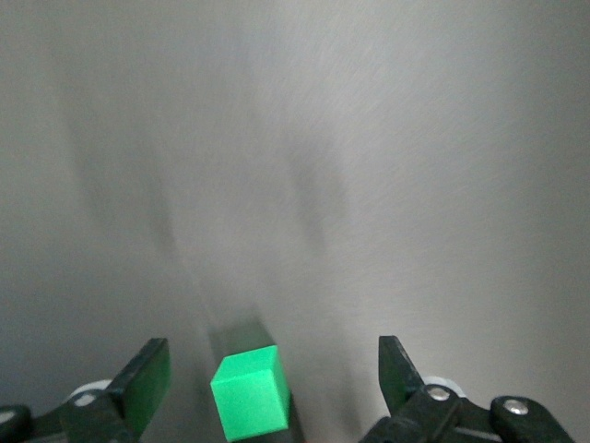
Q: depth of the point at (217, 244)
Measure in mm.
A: 234 millimetres
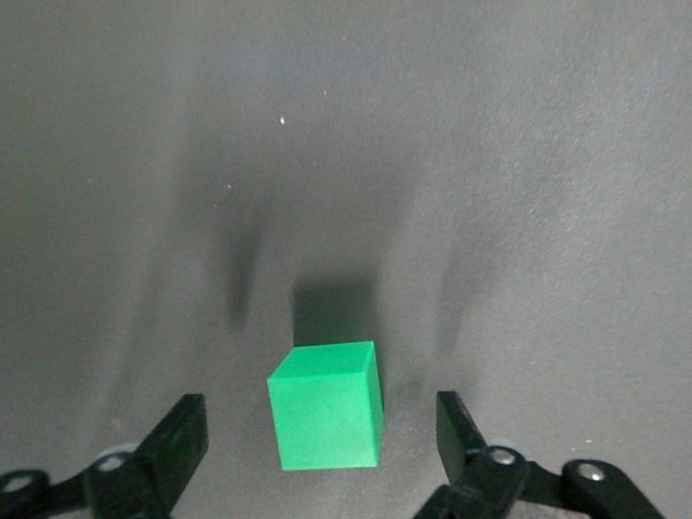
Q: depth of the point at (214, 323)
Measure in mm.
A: 184 millimetres
